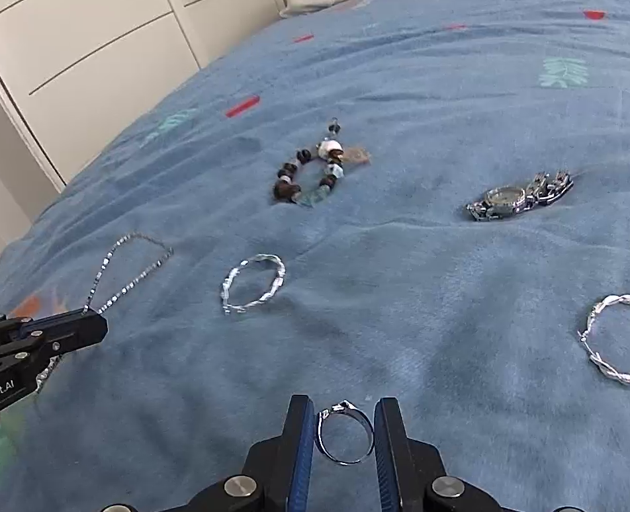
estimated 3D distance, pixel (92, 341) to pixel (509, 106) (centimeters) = 33.2
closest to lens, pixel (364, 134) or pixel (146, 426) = pixel (146, 426)
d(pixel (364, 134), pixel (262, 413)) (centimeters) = 21.7
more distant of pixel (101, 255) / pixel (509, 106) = pixel (101, 255)
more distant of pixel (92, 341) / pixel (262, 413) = pixel (92, 341)
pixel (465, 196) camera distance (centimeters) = 21.2
